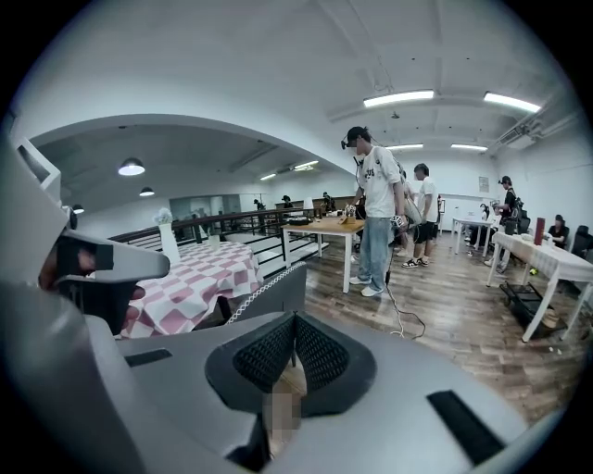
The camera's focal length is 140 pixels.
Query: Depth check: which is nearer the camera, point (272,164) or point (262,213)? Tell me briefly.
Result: That's point (262,213).
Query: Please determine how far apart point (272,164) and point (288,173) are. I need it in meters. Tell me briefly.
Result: Close to 0.86m.
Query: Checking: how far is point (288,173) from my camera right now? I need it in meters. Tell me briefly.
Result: About 6.15m.
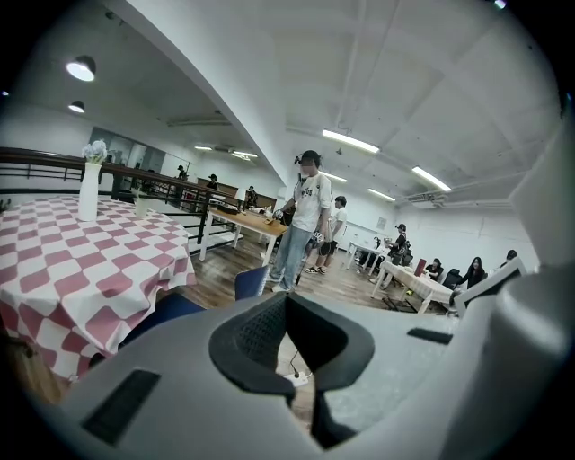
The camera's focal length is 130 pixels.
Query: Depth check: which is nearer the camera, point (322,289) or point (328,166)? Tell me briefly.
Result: That's point (322,289).
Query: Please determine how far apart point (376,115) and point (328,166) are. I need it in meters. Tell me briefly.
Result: Close to 3.15m.
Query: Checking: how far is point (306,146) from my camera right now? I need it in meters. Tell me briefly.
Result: About 4.34m.
